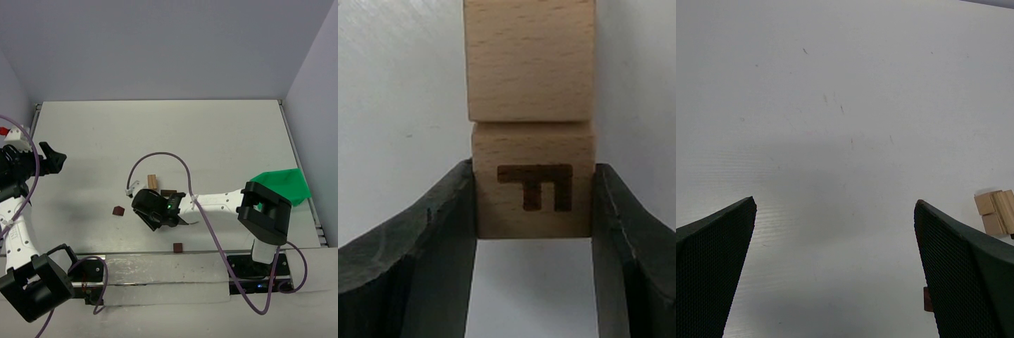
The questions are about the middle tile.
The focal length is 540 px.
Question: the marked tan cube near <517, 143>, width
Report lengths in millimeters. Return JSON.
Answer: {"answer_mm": 29}

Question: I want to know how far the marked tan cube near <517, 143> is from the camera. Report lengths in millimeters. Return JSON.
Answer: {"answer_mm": 130}

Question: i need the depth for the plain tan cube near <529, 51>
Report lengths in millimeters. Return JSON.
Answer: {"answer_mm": 122}

